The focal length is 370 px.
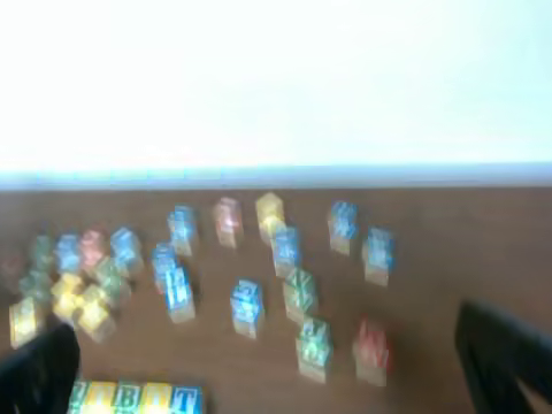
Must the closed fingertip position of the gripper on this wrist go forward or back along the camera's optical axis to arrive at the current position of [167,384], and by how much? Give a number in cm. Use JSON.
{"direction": "forward", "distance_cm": 31.8}

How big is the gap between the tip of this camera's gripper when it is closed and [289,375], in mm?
353

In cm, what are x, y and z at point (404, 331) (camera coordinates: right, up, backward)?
(14.9, -14.6, -44.5)

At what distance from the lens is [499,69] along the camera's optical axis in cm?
51.7

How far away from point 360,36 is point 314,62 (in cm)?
6.8

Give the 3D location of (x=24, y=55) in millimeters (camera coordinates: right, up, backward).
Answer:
(-383, 231, -541)

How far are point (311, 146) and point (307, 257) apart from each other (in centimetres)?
18.4

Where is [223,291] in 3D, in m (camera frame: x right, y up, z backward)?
(-0.071, -0.114, -0.500)

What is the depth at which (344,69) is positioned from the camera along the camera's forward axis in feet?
1.732

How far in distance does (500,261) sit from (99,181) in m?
0.671

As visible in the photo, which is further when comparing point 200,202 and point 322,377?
point 200,202

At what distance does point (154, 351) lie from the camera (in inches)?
17.43

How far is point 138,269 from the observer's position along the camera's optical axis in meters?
0.532

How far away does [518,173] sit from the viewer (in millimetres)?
643

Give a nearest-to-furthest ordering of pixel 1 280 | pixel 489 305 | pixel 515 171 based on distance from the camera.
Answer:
1. pixel 489 305
2. pixel 1 280
3. pixel 515 171

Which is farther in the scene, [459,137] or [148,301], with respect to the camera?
[459,137]

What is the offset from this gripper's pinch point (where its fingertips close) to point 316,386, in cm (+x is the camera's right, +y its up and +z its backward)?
(4.9, -15.8, -30.7)

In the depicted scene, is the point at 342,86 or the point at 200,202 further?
the point at 200,202

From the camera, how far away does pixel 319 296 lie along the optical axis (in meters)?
0.489

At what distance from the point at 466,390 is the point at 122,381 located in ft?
1.223

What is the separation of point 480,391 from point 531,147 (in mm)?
638

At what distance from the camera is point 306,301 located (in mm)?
447

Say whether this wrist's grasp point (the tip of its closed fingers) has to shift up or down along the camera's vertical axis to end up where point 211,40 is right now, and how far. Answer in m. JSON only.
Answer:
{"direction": "up", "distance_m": 0.265}

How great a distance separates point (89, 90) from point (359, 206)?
46.9 cm

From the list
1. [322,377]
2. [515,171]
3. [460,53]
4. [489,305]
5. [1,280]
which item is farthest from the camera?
[515,171]

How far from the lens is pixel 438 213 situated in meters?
0.594

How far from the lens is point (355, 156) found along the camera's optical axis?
622 millimetres
